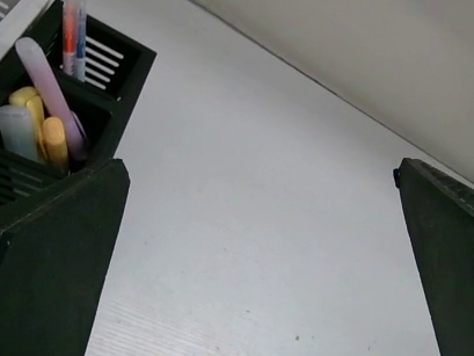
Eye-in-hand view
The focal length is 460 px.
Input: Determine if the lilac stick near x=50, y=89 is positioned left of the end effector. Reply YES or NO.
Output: YES
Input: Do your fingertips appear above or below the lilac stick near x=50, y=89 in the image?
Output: below
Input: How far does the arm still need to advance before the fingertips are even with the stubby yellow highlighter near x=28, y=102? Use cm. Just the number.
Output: 14.8
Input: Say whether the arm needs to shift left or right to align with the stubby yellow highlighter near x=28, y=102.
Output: left
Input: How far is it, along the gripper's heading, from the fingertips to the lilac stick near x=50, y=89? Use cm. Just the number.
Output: 15.8
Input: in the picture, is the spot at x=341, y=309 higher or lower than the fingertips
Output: lower
